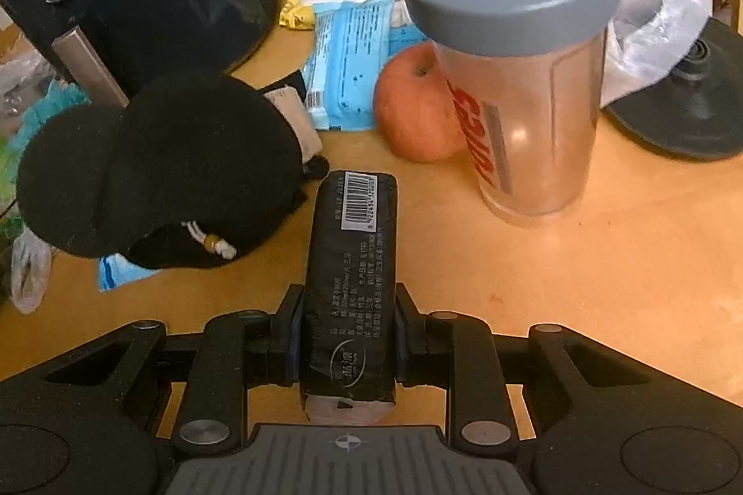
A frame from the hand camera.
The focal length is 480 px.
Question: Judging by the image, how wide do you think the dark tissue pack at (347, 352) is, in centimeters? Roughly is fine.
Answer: 2

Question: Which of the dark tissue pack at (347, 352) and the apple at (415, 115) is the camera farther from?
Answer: apple

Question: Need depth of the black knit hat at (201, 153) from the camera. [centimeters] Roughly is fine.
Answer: 28

